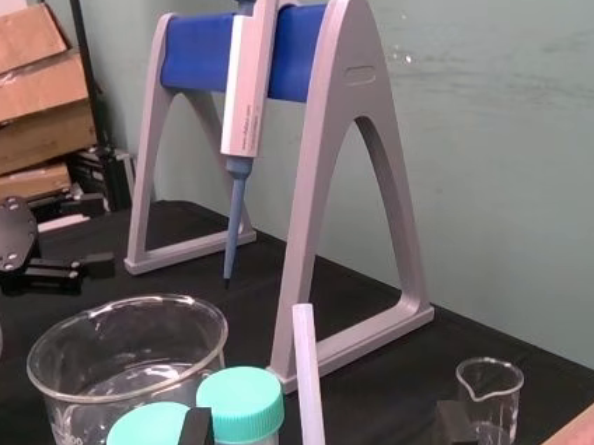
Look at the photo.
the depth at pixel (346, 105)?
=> Roughly 37.8 cm
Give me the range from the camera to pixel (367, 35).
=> Roughly 37.4 cm
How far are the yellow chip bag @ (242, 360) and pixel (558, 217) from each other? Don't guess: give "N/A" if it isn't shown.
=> N/A
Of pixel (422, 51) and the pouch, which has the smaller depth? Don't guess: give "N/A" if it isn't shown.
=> N/A
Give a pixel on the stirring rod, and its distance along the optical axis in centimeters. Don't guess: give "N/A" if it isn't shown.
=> (307, 377), 17.1 cm
